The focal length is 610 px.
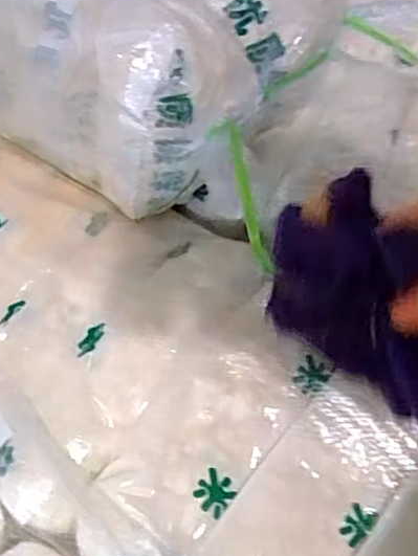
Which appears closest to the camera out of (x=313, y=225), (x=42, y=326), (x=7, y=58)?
(x=313, y=225)

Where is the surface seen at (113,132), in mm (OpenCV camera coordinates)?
(-73, -111, 449)

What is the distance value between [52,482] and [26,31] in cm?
32.7

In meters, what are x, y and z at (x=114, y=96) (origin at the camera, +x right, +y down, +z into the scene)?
(-0.068, -0.129, 0.418)

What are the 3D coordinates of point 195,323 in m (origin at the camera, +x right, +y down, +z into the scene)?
(-0.014, 0.036, 0.503)

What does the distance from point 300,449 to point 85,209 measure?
27.0 cm

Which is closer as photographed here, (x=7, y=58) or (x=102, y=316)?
(x=7, y=58)

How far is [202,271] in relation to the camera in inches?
20.52

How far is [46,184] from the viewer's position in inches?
21.62

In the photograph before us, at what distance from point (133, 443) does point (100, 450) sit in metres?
0.026

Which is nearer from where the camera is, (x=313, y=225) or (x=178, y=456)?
(x=313, y=225)

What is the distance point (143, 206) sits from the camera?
1.699 ft

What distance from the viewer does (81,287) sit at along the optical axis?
510mm

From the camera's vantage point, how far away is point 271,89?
0.498 metres

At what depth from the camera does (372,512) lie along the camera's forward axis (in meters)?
0.457

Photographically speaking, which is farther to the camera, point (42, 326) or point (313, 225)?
point (42, 326)

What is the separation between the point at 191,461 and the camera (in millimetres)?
462

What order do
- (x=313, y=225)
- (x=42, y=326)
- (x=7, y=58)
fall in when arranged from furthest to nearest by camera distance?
(x=42, y=326) → (x=7, y=58) → (x=313, y=225)

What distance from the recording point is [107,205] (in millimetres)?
544

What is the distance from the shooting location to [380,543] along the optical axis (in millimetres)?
457

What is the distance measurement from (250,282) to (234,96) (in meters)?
0.152

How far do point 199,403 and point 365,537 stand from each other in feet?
0.471

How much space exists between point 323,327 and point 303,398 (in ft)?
0.400
